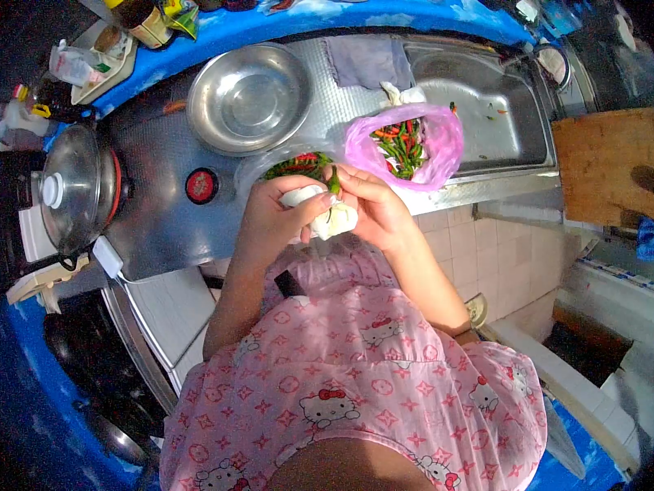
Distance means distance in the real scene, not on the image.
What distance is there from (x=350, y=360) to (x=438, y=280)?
0.524 ft

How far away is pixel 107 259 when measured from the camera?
0.535m

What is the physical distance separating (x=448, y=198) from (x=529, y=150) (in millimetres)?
527

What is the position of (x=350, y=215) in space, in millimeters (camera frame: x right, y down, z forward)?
(23, -29, 247)

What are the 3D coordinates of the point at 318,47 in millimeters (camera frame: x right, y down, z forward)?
(-18, -482, 468)

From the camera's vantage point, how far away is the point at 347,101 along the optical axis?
0.513m

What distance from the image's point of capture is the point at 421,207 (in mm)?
584

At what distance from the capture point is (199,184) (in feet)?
1.386

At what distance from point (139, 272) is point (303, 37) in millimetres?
777

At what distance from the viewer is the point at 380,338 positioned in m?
0.264

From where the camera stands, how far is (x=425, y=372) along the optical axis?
0.704ft

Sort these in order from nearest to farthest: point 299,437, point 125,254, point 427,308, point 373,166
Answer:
point 299,437 → point 427,308 → point 373,166 → point 125,254

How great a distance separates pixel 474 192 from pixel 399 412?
0.601 m

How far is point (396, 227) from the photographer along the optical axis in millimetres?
276

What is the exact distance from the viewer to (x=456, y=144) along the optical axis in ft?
1.653

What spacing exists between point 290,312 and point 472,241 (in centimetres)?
154.7

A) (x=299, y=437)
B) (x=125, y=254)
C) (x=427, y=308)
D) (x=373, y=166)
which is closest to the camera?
(x=299, y=437)

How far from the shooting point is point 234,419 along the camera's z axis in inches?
7.11

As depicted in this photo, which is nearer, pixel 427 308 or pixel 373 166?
pixel 427 308

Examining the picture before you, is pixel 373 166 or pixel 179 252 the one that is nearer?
pixel 373 166

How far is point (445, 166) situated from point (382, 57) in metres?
0.318

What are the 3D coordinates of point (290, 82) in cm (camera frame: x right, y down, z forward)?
(-8.3, -38.2, 49.2)
